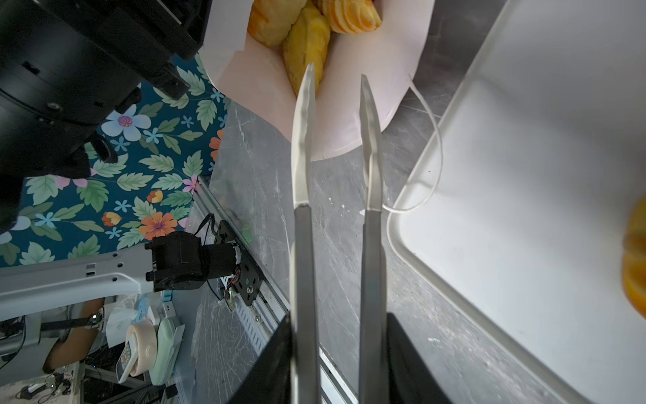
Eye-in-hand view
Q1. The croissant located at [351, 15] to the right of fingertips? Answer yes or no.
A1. Yes.

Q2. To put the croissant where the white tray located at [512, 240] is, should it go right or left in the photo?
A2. Right.

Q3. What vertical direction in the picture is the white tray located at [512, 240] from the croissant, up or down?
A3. Down.

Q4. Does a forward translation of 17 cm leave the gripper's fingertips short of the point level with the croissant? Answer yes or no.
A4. Yes.

